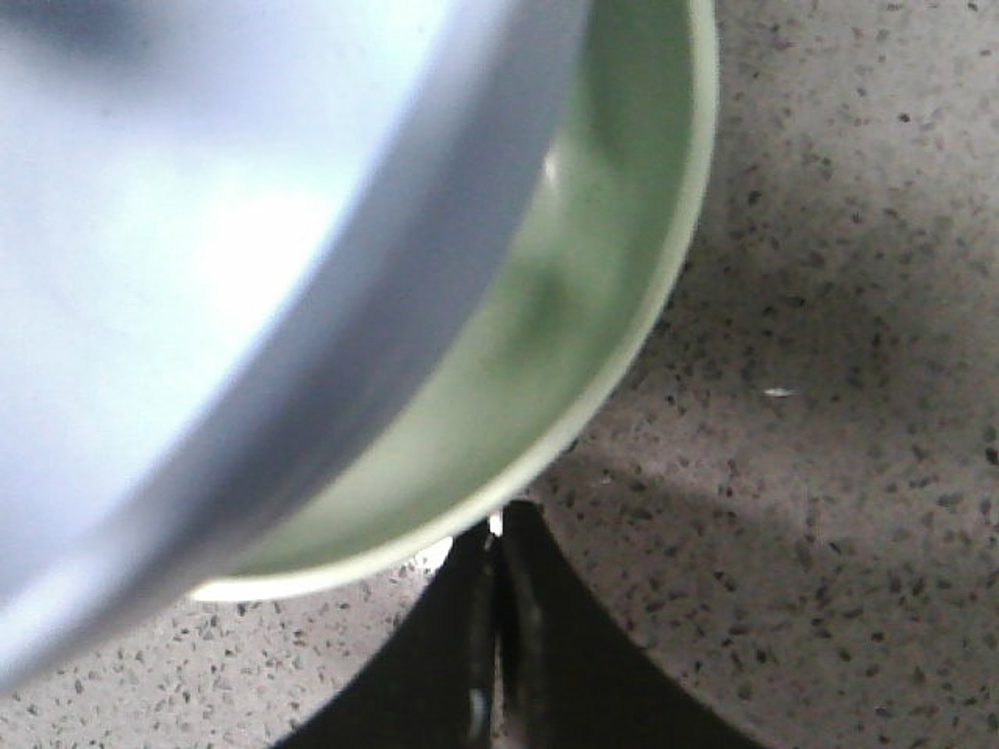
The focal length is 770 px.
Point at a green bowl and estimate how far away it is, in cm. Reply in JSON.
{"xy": [559, 326], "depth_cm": 14.0}
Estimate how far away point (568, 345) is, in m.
0.130
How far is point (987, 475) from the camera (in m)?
0.132
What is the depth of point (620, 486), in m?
0.146
